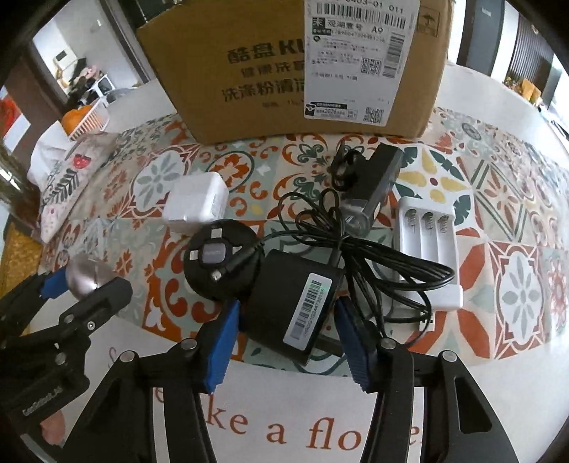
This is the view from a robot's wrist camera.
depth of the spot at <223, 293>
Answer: 12.2 centimetres.
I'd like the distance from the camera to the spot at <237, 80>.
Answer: 13.2 centimetres.
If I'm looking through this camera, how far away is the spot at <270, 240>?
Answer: 15.5 centimetres.
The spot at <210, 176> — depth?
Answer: 15.2 centimetres.
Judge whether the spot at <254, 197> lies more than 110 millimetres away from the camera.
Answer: Yes.
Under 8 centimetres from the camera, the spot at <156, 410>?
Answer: No.
